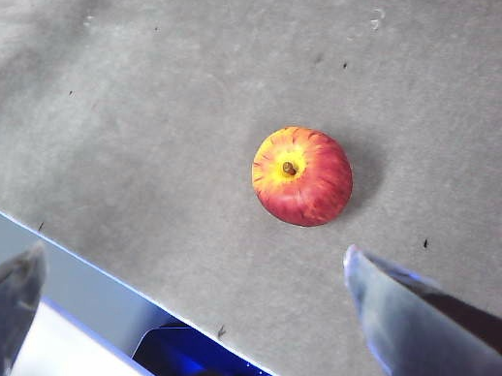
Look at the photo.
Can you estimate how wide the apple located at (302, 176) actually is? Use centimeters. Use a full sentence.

A gripper closing on the apple located at (302, 176) needs an opening of about 6.8 centimetres.

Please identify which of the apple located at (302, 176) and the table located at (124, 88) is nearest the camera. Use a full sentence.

Looking at the apple located at (302, 176) and the table located at (124, 88), what sits nearer the lens is the apple.

